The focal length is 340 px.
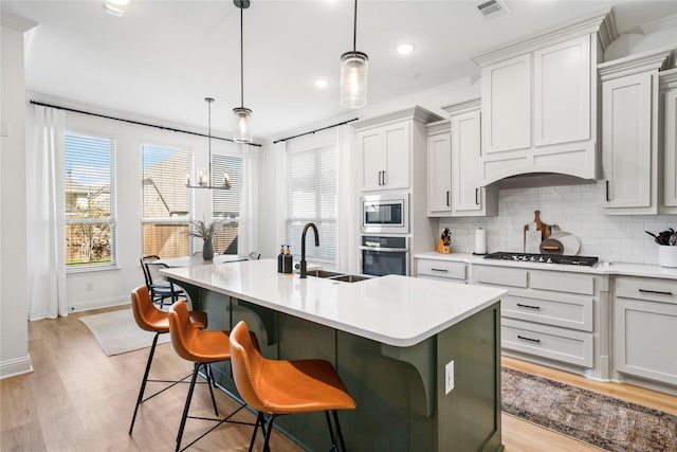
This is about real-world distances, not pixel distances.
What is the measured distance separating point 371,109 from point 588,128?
2.82 meters

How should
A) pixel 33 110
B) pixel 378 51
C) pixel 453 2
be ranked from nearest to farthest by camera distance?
pixel 453 2 → pixel 378 51 → pixel 33 110

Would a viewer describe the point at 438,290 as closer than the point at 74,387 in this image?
Yes

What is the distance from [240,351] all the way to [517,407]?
2117 millimetres

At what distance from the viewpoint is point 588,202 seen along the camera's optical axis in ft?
10.5

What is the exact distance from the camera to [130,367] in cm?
304

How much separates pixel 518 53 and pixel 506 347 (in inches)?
106

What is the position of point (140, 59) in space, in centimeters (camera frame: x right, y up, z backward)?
(-203, 170, -352)

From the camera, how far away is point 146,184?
5523mm

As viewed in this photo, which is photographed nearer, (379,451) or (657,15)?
(379,451)

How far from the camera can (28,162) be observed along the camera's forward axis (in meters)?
4.39

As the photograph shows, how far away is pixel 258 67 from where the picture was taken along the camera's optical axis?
3701 mm

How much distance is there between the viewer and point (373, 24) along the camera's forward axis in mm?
2896

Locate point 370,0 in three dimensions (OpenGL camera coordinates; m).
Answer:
(0.24, 1.69, -2.58)

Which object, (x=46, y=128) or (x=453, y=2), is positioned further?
(x=46, y=128)

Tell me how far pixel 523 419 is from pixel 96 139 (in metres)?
6.07

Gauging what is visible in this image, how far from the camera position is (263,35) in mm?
3066

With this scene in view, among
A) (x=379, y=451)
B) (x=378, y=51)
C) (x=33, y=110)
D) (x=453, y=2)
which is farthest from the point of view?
(x=33, y=110)

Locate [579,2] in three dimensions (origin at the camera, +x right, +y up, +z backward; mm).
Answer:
(1807, 1676, -2586)

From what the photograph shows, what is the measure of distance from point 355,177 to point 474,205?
185cm

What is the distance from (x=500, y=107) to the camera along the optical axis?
324 centimetres

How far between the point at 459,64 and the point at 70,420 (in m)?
4.43

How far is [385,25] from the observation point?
2.91m
